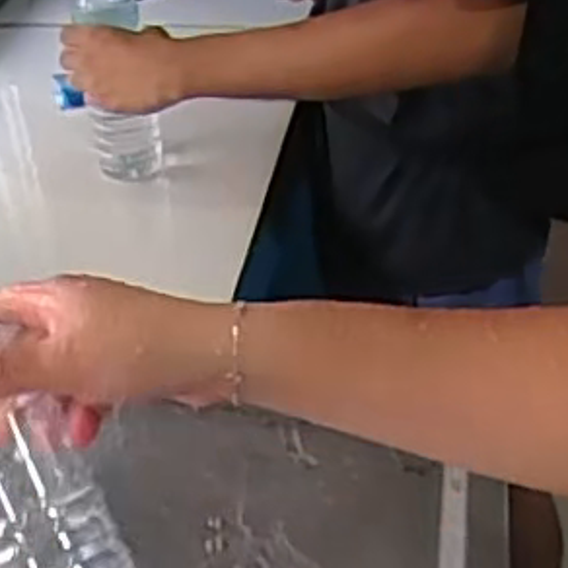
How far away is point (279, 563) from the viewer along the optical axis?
63.6 centimetres

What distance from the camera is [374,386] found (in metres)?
0.469

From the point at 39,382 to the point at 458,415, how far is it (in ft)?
0.571

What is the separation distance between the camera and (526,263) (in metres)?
1.001

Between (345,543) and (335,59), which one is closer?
(345,543)

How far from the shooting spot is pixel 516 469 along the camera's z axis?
1.569 ft

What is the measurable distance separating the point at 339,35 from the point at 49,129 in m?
0.432

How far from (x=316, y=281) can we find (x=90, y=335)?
1.783 ft

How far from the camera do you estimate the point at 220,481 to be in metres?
0.680

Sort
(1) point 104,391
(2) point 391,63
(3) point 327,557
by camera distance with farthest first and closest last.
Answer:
(2) point 391,63
(3) point 327,557
(1) point 104,391

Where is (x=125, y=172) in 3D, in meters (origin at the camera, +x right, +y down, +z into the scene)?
(-0.147, -0.104, 1.018)

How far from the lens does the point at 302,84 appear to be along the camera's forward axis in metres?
0.822

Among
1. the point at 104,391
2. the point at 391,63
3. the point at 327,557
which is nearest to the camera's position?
the point at 104,391

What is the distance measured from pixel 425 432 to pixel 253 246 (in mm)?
535

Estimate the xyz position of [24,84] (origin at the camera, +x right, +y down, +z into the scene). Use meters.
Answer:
(-0.310, -0.238, 1.299)

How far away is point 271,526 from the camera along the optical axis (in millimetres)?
657

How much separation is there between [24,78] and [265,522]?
80.4 centimetres

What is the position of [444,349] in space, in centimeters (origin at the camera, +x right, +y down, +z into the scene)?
(6.7, 2.7, 46.8)

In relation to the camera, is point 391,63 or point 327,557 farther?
point 391,63

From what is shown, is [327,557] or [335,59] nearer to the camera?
[327,557]

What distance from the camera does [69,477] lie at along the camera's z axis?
1.697 feet

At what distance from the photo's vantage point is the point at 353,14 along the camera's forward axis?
2.598 feet

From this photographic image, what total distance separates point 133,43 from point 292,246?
9.17 inches
